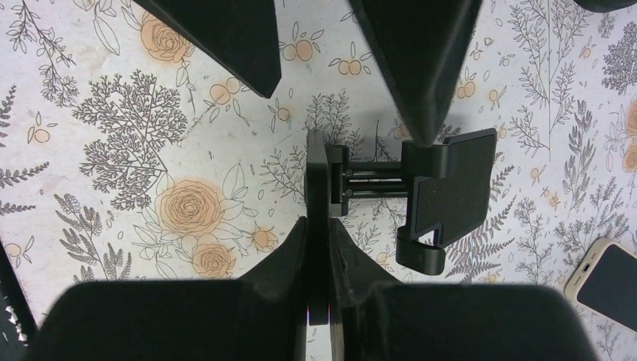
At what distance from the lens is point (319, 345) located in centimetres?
27.6

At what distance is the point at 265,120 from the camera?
0.706 feet

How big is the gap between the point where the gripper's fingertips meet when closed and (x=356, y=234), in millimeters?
113

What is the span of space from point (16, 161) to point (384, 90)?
9.07 inches

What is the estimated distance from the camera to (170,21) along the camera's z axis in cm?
9.8

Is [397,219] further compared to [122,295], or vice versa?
[397,219]

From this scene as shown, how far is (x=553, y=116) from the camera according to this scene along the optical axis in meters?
0.28

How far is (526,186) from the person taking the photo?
0.29 m

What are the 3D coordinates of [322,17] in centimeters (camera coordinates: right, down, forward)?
(0.1, -10.7, 20.8)

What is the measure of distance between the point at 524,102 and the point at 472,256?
0.14 m

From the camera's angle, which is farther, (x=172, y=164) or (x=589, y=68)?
(x=589, y=68)

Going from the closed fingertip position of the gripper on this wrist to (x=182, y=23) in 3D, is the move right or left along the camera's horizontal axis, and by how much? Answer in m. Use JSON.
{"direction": "left", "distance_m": 0.042}

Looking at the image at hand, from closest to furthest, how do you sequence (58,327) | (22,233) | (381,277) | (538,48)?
(58,327), (381,277), (22,233), (538,48)

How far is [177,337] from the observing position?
31mm

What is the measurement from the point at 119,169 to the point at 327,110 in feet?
0.45

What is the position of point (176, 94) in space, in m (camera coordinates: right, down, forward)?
(-0.088, -0.055, 0.197)

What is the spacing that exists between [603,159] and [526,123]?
0.355ft

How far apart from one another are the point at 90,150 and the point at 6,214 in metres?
0.06

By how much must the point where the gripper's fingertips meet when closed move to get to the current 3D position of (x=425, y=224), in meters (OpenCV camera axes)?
(0.057, 0.003, 0.026)

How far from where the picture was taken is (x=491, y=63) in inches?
9.83

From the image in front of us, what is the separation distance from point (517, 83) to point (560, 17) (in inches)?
2.34

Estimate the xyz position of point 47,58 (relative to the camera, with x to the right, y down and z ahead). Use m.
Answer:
(-0.149, -0.069, 0.175)

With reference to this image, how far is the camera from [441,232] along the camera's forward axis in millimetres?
189

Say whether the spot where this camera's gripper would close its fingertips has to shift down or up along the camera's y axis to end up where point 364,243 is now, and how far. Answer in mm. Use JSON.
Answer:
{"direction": "down", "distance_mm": 29}

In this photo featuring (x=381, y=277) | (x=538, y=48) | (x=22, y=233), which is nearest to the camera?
(x=381, y=277)

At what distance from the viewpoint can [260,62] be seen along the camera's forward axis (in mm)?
125

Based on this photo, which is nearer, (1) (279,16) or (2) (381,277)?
(2) (381,277)
